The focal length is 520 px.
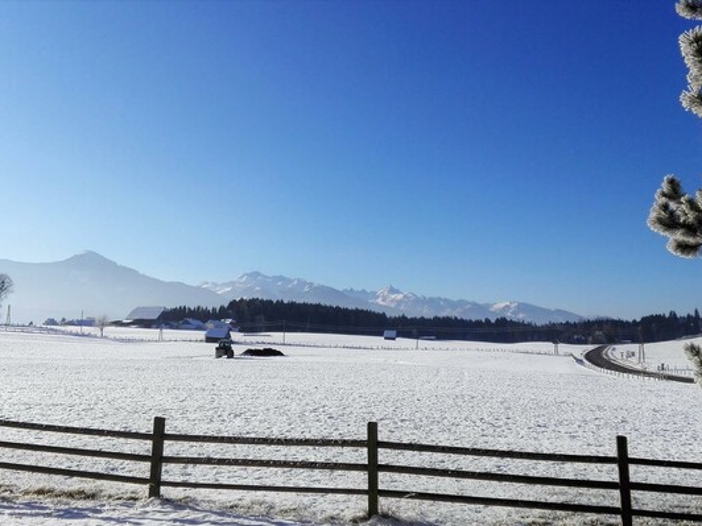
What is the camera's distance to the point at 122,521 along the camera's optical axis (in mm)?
9343

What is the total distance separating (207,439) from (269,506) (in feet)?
6.19

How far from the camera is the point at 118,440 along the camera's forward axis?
1699 centimetres

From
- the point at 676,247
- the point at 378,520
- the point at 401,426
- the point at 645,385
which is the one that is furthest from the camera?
the point at 645,385

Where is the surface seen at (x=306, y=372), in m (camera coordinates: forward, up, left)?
(47.04, -9.93, 4.01)

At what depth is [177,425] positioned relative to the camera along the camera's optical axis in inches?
788

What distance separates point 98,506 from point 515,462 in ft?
39.8

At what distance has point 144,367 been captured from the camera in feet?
154

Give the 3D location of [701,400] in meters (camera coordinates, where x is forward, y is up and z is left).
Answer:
(35.65, -9.41, -24.04)

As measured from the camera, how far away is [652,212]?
8365 millimetres

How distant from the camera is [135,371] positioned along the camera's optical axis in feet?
140

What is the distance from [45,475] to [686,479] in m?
17.3

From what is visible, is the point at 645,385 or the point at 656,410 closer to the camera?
the point at 656,410

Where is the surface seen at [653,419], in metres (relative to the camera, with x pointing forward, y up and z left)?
(26.09, -7.89, -15.22)

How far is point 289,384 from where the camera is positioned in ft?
118

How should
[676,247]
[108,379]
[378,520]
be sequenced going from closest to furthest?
[676,247] < [378,520] < [108,379]

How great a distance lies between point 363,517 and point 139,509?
4.34 metres

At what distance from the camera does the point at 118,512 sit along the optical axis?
9.86 meters

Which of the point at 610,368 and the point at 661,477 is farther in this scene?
the point at 610,368

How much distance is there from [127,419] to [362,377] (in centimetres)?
2494

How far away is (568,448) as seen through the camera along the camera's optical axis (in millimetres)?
18216

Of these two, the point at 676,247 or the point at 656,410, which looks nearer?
the point at 676,247

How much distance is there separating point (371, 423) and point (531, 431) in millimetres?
13983
